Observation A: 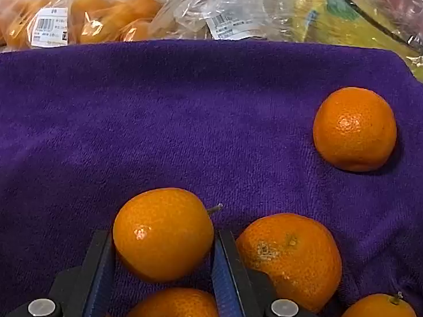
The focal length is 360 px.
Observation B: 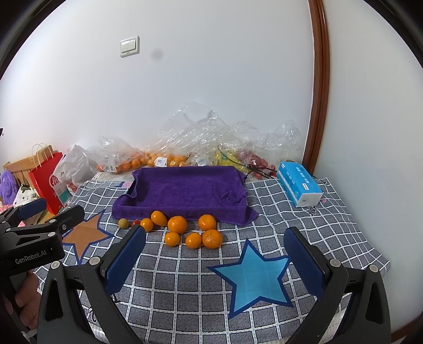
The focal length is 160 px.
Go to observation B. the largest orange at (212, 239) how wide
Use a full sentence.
The largest orange at (212, 239) is approximately 1.7 inches in width.
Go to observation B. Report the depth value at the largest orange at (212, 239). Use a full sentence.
The largest orange at (212, 239) has a depth from the camera of 12.4 inches.
